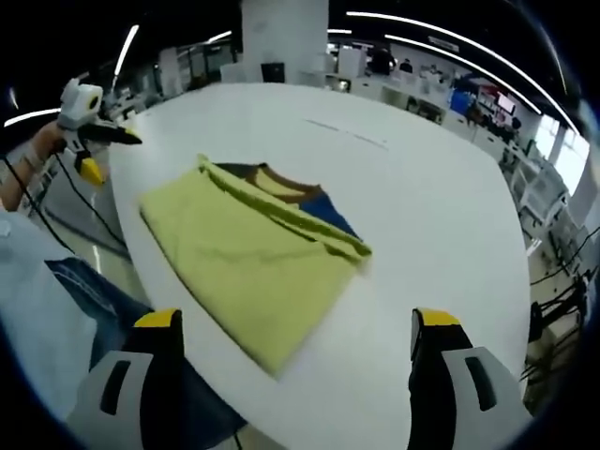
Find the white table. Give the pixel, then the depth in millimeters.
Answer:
(422,197), 313 millimeters

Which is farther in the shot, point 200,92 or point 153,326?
point 200,92

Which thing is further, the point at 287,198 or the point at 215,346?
the point at 287,198

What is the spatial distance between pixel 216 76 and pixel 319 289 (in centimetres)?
577.2

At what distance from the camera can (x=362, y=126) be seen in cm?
54.4

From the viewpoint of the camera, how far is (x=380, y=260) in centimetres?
22.7

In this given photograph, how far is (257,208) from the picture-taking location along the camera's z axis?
27.9 cm

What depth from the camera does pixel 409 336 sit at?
160 mm

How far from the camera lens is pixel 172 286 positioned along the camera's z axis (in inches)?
7.81

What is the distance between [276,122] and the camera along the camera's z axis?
0.549 meters

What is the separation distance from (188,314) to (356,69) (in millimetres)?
2677

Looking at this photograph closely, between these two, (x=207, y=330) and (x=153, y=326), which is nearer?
(x=153, y=326)

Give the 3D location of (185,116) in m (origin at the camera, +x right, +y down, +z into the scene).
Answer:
(-0.511, -0.499, 0.707)

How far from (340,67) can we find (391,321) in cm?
268.6

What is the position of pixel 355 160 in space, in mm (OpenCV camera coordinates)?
(123, -135, 387)

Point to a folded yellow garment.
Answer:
(246,251)

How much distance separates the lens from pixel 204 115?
0.669 meters

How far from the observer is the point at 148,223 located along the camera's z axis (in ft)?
0.859

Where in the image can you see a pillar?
(281,42)

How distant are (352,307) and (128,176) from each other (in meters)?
0.585
